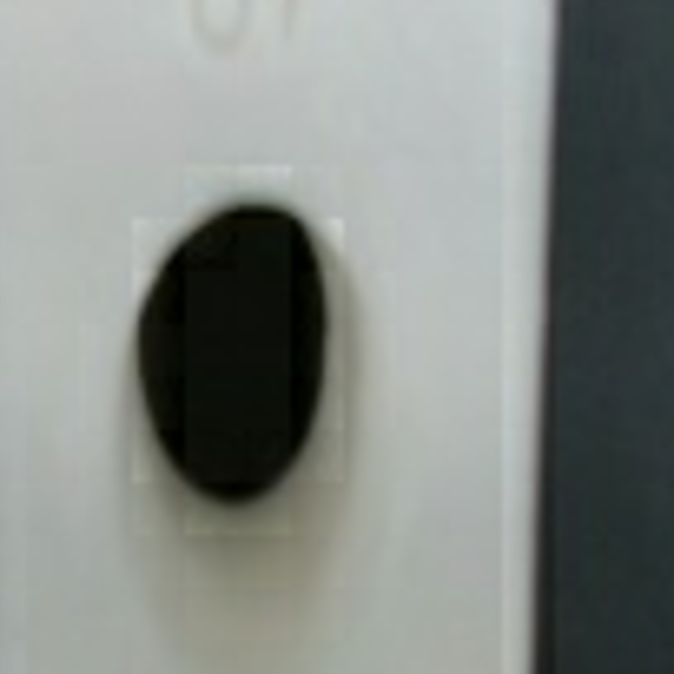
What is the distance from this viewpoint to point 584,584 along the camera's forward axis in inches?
3.54

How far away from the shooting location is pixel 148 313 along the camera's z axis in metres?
0.082

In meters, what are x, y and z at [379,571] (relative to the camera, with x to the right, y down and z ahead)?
(0.002, 0.008, 0.061)

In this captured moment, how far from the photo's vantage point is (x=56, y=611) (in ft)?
0.190

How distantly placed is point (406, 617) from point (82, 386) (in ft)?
0.066

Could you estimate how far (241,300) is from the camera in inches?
3.27

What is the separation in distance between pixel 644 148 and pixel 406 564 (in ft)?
0.123

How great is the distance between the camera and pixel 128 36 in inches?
2.25

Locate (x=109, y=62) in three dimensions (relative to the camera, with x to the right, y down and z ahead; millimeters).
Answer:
(-13, -9, 57)

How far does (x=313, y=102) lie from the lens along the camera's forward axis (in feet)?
0.193

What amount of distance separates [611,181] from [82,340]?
4.8cm

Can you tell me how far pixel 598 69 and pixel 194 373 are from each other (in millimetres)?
35

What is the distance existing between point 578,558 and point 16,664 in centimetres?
5.0

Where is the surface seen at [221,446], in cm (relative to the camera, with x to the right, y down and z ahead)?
(-0.9, 0.5, 8.3)

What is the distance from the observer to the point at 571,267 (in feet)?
0.289

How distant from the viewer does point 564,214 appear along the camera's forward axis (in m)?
0.088

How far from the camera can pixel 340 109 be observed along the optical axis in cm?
5.9

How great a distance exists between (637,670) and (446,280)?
0.131ft
